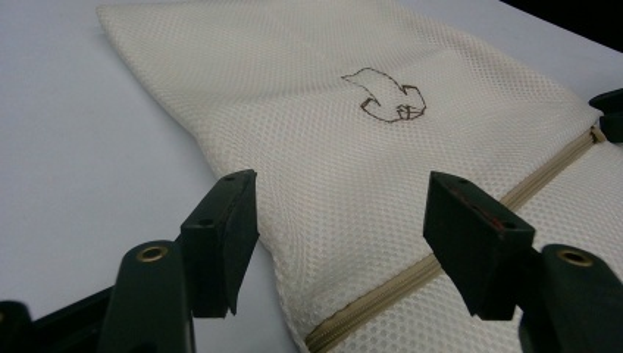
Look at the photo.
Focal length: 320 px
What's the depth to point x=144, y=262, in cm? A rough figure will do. I'd say 6 cm.
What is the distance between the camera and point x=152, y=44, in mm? Point x=152, y=44 sits about 268 mm away.
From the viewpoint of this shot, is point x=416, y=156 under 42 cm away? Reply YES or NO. YES
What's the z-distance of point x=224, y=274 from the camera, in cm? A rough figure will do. I'd estimate 7 cm.
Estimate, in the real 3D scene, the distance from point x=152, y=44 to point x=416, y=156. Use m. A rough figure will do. 0.23 m or so.
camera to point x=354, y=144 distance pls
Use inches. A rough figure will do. Roughly 8 in from the viewpoint.
